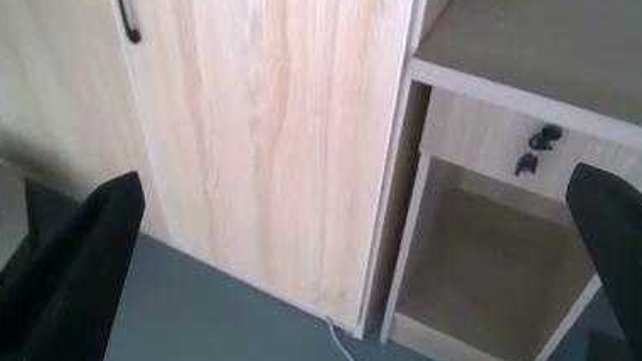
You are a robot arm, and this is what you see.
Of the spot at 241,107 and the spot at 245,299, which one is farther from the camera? spot at 245,299
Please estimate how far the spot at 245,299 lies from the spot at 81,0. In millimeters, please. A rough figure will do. 666
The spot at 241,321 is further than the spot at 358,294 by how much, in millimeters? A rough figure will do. 153
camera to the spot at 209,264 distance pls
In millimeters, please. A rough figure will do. 1161
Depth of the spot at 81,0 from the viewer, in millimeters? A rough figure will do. 826
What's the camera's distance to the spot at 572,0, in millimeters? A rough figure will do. 756
